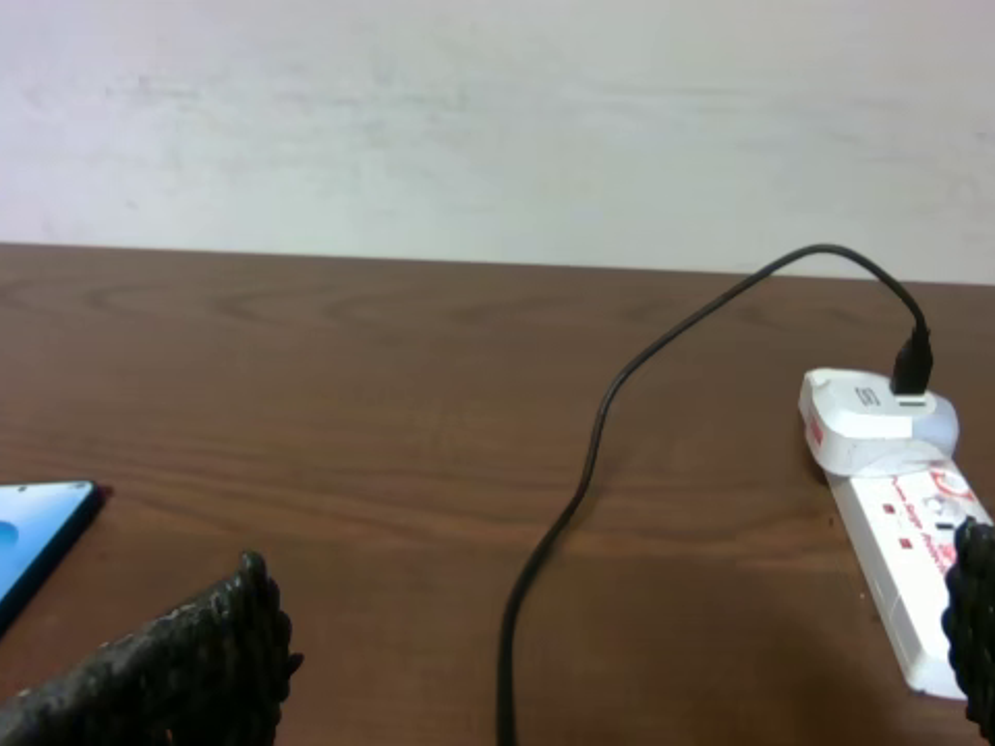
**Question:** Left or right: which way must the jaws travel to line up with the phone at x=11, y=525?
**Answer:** left

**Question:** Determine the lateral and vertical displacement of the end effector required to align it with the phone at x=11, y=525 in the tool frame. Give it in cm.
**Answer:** left: 27.8 cm; down: 12.6 cm

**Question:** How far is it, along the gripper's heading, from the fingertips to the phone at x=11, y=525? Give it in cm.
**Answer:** 18.2 cm

